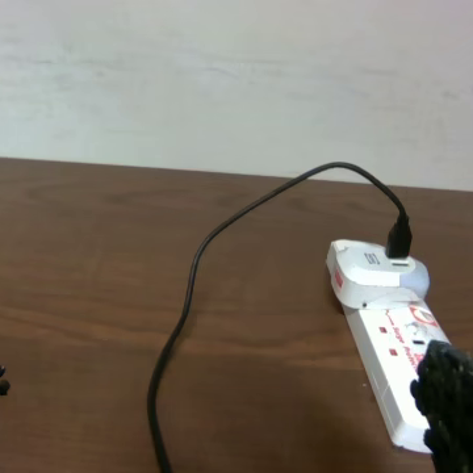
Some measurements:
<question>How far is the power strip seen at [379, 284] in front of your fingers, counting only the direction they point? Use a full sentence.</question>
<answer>In the gripper's forward direction, the gap from the tips to the power strip seen at [379, 284] measures 20.4 cm.</answer>
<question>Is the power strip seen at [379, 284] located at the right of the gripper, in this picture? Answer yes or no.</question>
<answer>yes</answer>
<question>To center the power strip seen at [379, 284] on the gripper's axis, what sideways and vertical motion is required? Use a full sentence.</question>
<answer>The sideways and vertical offset from the gripper's axis to the power strip seen at [379, 284] is 13.8 cm to the right and 9.6 cm down.</answer>
